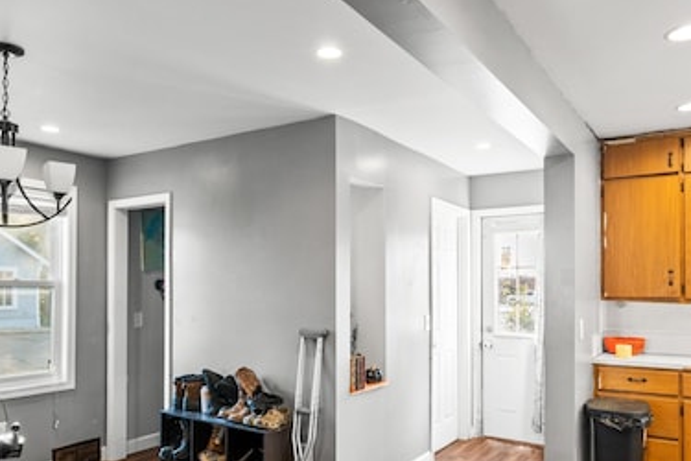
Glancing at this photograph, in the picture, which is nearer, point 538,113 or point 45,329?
point 538,113

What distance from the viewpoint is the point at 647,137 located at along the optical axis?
4.52 metres

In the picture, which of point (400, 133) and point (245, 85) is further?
point (400, 133)

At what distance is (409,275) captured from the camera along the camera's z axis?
4.71 metres

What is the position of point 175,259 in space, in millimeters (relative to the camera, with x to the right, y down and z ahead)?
(-1315, 229, 4548)

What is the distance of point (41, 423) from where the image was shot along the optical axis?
14.3ft

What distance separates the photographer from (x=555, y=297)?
4024 millimetres

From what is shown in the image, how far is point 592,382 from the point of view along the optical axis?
4334 millimetres

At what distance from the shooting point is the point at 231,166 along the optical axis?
428 centimetres

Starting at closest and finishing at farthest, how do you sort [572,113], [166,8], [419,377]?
[166,8]
[572,113]
[419,377]

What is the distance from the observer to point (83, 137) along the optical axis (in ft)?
14.4

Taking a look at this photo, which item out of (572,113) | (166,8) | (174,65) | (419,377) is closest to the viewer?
(166,8)

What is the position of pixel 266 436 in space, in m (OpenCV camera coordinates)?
(-0.47, 1.23, 3.42)

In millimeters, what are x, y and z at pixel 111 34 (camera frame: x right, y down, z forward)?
(-1019, -842, 2648)

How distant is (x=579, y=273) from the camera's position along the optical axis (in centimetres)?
408

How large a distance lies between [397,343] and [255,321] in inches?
44.2

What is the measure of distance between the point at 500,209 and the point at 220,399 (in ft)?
10.6

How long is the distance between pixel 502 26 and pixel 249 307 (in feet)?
7.86

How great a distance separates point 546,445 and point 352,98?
259 centimetres

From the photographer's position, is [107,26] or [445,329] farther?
[445,329]

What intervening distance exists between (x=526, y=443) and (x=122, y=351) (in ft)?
12.4

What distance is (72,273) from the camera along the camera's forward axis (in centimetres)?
472

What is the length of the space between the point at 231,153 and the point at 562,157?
7.44ft
